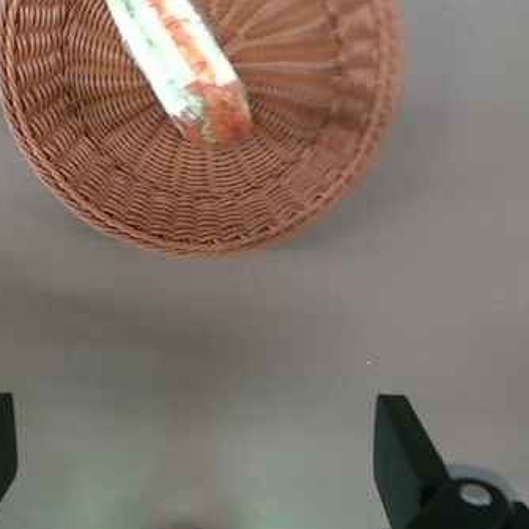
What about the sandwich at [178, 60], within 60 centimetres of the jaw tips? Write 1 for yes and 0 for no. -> 1
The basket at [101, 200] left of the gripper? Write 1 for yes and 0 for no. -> 1
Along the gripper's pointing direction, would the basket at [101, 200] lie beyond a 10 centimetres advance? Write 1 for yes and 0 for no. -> 1
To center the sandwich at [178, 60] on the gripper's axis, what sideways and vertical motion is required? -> left: 2.8 centimetres, up: 10.7 centimetres
